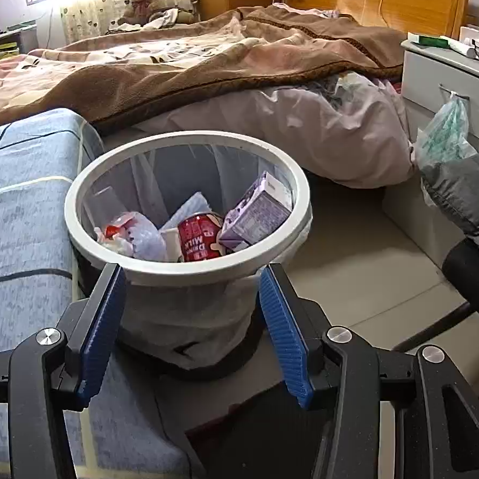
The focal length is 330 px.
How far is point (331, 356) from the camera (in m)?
0.070
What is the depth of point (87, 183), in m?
0.348
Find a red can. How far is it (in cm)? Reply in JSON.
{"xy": [199, 230], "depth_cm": 32.9}
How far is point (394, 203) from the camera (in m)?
0.909
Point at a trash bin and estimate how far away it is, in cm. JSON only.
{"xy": [188, 315], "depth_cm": 24.9}
